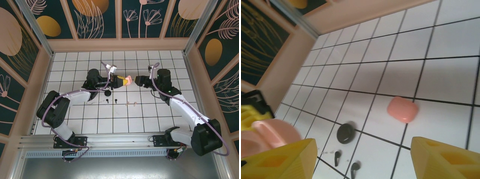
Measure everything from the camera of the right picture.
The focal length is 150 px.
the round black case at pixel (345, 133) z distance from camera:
35 centimeters.
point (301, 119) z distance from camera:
52 centimeters.
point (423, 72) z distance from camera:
32 centimeters.
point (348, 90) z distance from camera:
44 centimeters.
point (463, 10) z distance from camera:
34 centimeters.
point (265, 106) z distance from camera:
18 centimeters.
